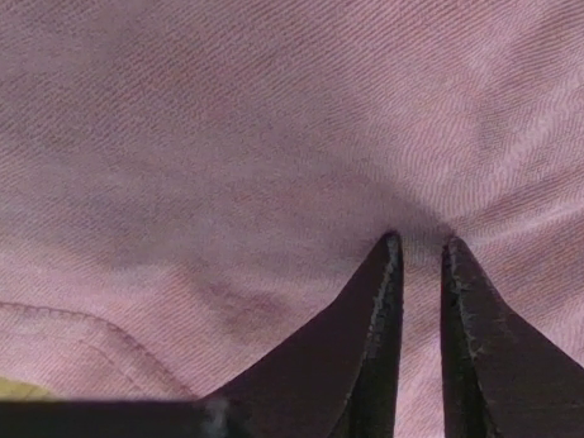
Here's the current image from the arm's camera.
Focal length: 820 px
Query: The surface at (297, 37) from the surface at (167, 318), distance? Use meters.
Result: roughly 0.071 meters
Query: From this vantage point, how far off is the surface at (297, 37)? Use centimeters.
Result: roughly 10.2 centimeters
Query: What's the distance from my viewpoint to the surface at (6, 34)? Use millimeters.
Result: roughly 97 millimeters
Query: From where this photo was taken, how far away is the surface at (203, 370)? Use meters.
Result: roughly 0.167 meters
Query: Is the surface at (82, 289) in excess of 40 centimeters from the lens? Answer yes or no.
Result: no
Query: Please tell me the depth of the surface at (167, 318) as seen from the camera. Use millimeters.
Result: roughly 156 millimeters
